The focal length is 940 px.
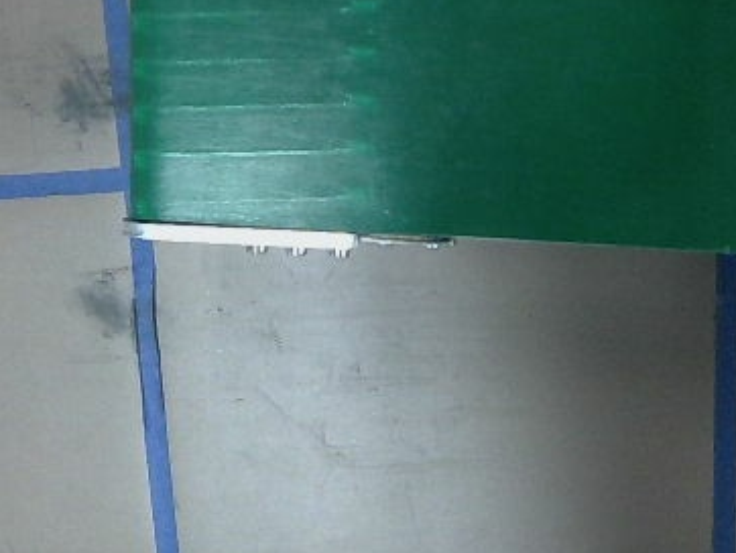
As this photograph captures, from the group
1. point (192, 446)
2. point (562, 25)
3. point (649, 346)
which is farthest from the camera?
point (192, 446)

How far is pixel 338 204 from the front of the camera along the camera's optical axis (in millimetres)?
313

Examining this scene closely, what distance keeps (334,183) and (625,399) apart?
0.543 ft

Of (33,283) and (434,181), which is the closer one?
(434,181)

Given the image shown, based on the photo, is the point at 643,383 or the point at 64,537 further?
the point at 64,537

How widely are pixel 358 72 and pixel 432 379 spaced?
147 mm

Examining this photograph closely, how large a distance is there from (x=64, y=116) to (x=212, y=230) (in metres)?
0.117

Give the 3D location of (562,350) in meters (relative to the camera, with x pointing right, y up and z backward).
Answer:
(0.081, -0.031, -0.392)

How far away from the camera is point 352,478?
410mm

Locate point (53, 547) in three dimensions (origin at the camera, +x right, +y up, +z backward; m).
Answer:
(-0.143, -0.123, -0.428)

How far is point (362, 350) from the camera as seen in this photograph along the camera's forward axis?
0.399 meters

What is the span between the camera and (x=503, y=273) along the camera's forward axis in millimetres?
388

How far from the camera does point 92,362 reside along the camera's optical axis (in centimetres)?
41.0

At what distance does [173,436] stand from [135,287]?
0.068 m

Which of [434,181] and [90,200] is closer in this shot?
[434,181]

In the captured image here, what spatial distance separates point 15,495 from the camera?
42.5 centimetres

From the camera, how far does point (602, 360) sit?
0.391m

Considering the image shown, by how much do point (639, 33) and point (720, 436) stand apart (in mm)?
183

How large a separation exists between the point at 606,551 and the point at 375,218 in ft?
0.639

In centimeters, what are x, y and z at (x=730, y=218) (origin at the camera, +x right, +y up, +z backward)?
(11.7, 1.9, -30.4)

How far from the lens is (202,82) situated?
0.310 metres

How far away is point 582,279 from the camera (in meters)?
0.386

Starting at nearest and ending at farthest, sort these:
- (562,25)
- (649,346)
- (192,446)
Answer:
(562,25) < (649,346) < (192,446)
